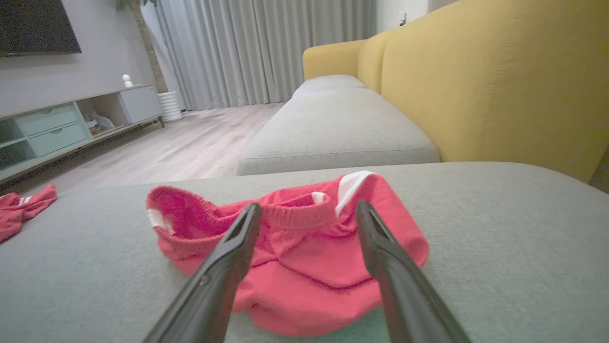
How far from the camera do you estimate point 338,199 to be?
218 millimetres

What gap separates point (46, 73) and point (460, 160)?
3037 millimetres

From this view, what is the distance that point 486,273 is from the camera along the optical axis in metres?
0.19

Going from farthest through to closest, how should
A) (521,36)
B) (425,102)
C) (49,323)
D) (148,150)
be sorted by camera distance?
1. (148,150)
2. (425,102)
3. (521,36)
4. (49,323)

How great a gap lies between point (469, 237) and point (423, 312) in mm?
219

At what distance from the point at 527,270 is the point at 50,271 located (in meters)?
0.48

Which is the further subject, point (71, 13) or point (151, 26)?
point (151, 26)

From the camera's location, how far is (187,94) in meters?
3.63

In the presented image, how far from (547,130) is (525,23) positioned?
0.21 meters

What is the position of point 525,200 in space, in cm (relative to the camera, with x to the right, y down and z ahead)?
(27.1, 1.2, 28.0)

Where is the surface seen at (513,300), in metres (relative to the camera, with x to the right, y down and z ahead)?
(0.160, 0.084, 0.173)

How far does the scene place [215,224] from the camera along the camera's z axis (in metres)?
0.22

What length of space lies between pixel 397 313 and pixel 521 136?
0.60m

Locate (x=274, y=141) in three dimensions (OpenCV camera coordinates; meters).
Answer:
(-0.086, -0.140, 0.672)

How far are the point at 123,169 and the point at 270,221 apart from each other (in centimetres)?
195.8

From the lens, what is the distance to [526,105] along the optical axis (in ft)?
1.43

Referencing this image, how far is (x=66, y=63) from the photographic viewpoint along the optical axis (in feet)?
6.66

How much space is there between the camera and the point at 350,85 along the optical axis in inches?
67.03

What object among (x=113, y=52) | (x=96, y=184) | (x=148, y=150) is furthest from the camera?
(x=113, y=52)

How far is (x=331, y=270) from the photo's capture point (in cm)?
16.9

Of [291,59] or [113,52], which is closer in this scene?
[113,52]

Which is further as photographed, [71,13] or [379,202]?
[71,13]

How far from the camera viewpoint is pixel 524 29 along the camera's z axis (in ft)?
1.29
